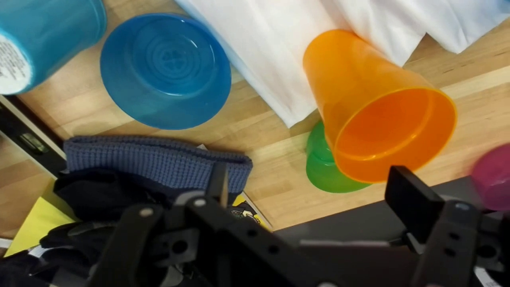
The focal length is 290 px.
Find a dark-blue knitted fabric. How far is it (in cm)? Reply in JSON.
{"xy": [159, 163], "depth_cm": 35.1}
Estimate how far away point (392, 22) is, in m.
0.292
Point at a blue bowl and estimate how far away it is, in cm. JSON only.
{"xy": [163, 71], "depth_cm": 31.4}
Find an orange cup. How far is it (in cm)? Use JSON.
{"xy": [354, 91], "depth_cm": 20.5}
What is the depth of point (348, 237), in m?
2.316
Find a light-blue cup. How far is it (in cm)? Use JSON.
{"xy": [48, 39], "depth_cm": 19.9}
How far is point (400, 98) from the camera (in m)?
0.237
